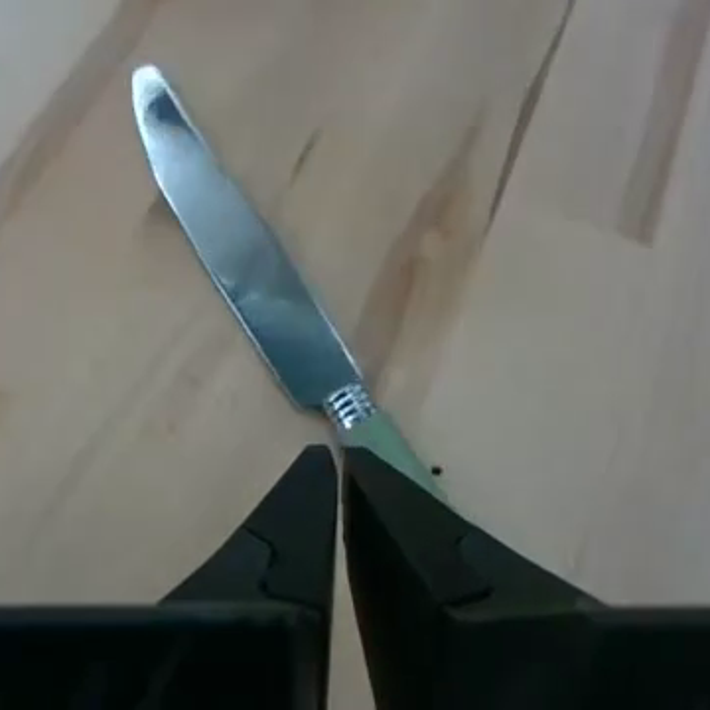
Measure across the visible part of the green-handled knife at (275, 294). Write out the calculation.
Actual size ~ 2.0 cm
Endpoints: (237, 319), (300, 278)
Apparent size = sqrt((300 - 237)**2 + (319 - 278)**2) = 75 px
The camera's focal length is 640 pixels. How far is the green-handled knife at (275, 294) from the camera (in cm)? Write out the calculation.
Depth = focal length * actual size / apparent size = 640 * 2.0 / 75 = 17.1 cm
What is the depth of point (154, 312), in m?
0.17
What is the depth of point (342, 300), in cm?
16.9
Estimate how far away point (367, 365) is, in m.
0.16
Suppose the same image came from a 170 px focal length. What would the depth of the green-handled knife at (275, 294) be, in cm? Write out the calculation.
Depth = focal length * actual size / apparent size = 170 * 2.0 / 75 = 4.5 cm
